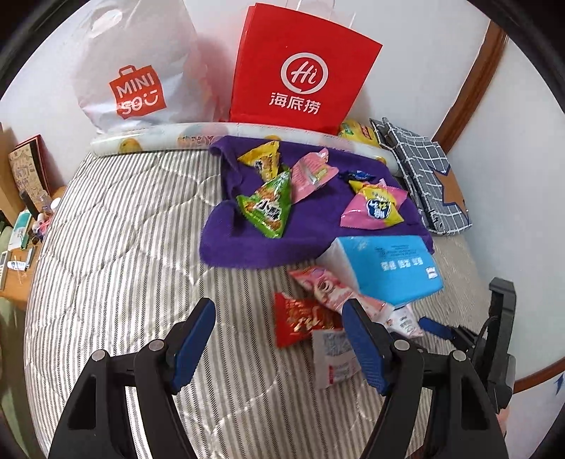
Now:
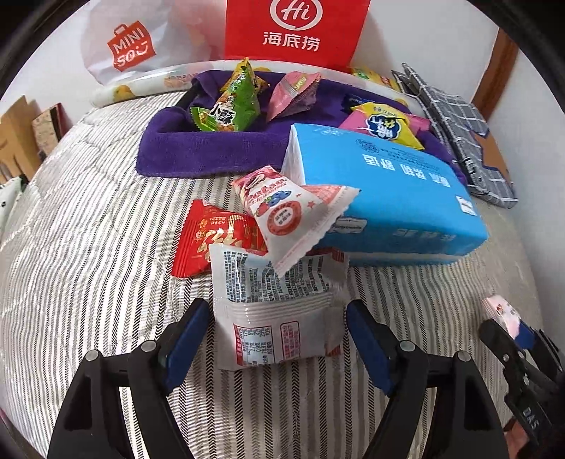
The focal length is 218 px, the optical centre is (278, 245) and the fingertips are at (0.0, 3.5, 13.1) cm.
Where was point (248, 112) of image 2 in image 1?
[288, 206]
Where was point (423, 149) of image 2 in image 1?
[403, 222]
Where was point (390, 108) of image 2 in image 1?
[384, 192]
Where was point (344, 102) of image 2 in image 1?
[342, 175]
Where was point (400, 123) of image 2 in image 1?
[390, 205]
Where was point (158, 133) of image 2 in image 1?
[230, 238]
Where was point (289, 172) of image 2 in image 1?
[336, 272]
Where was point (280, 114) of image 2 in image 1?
[303, 198]
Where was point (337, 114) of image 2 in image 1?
[337, 185]
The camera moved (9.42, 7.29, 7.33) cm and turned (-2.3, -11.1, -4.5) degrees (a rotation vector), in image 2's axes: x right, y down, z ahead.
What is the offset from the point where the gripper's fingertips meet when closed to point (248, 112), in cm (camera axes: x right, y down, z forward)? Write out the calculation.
In image 1: (288, 206)
Lens distortion: noticeable, but triangulation still works here
Without the rotation = (288, 206) rotated by (2.3, 11.1, 4.5) degrees = (335, 198)
Shift in x = 335 − 248 = 87 px
Pixels from centre = 335 − 278 = 57 px
Depth = (focal length × move right − pixels from centre × move ahead) ÷ shift = (218 × 9.42 − 57 × 7.33) ÷ 87 = (2053.56 − 417.81) ÷ 87 = 1635.75 ÷ 87 = 18.8 cm
Right of the camera ≈ -3.0 cm
Down from the camera ≈ -13.4 cm
Offset = (right, down, depth) − fingertips = (-3.0, -13.4, 18.8) − (0.0, 3.5, 13.1) = (-3.0, -16.9, 5.7) cm
If I closed now, would that point be between the fingertips? no
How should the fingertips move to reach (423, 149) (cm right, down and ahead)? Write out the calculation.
In image 1: (403, 222)
Lens distortion: too large to triangulate
Depth ≈ 18.0 cm
Right of the camera ≈ 15.7 cm
Down from the camera ≈ -10.4 cm
Offset = (right, down, depth) − fingertips = (15.7, -10.4, 18.0) − (0.0, 3.5, 13.1) = (15.7, -13.9, 4.9) cm
If I closed now, would that point be between the fingertips? no
